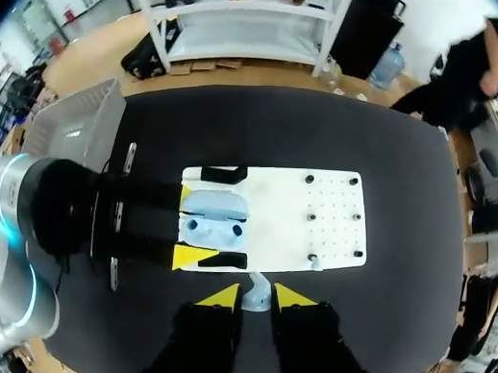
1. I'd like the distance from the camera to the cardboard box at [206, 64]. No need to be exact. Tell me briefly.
Somewhere near 114 cm.
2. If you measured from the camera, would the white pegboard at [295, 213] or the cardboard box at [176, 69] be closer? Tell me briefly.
The white pegboard, I think.
